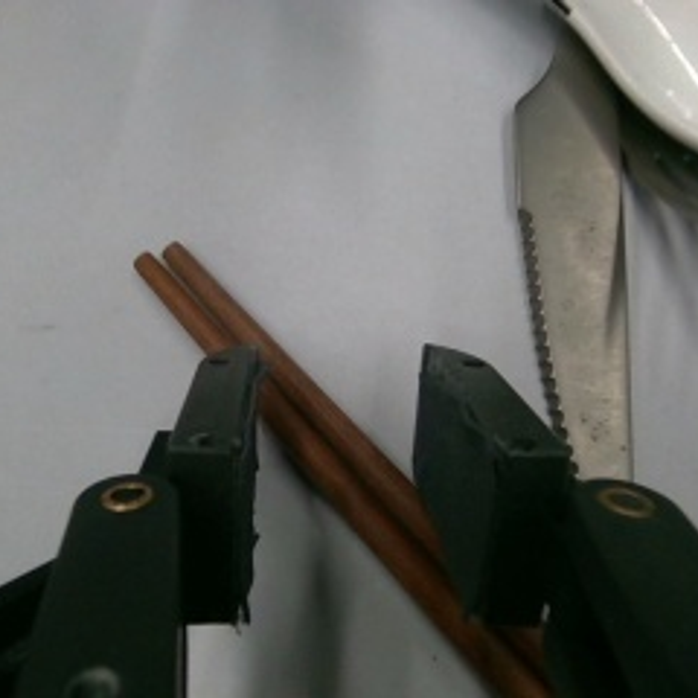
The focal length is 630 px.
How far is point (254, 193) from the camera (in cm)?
12.7
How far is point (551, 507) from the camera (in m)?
0.07
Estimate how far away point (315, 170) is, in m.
0.13
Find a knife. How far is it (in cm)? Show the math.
Pixel: (568, 167)
Edge pixels: (524, 257), (622, 253)
Size in the image = √((622 - 524)² + (257 - 253)²) = 98 px
True size ≈ 1.9 cm
Distance from the camera = focal length · true size / size in the image = 630 · 1.9 / 98 = 12.2 cm
